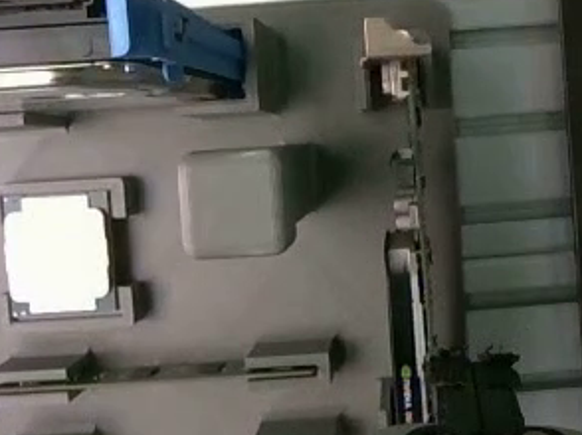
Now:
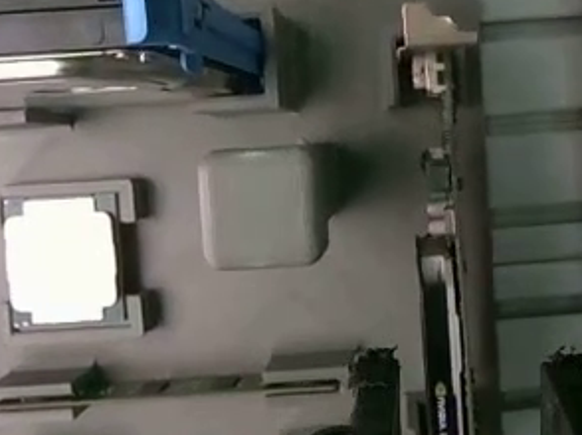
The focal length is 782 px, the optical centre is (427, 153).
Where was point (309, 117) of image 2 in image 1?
[290, 119]
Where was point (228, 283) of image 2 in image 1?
[214, 275]
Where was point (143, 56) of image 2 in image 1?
[128, 67]
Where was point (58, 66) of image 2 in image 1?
[51, 76]
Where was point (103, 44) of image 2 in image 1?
[92, 56]
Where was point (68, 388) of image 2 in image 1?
[63, 373]
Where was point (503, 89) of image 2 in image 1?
[473, 94]
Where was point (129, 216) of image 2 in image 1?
[120, 212]
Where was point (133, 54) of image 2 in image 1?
[119, 65]
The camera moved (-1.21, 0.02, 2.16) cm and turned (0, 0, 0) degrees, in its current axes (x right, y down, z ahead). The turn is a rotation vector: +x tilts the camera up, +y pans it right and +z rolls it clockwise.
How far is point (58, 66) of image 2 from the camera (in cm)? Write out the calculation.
In image 1: (51, 76)
Lens distortion: small
Without the rotation = (51, 76) rotated by (0, 0, 0) degrees = (51, 76)
Disparity in y = 76 - 66 = 10 px
Pixels from centre = 76 - 153 = -77 px
Depth = (focal length * move down - pixels from centre * move ahead) / disparity = (782 * 0.02 - (-77) * 2.16) / 10 = (15.64 - (-166.32)) / 10 = 181.96 / 10 = 18.2 cm
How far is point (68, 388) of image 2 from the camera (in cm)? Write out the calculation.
In image 1: (63, 373)
Lens distortion: small
Without the rotation = (63, 373) rotated by (0, 0, 0) degrees = (63, 373)
Disparity in y = 373 - 388 = -15 px
Pixels from centre = 373 - 153 = 220 px
Depth = (focal length * move down - pixels from centre * move ahead) / disparity = (782 * 0.02 - 220 * 2.16) / (-15) = (15.64 - 475.2) / (-15) = -459.56 / (-15) = 30.6 cm
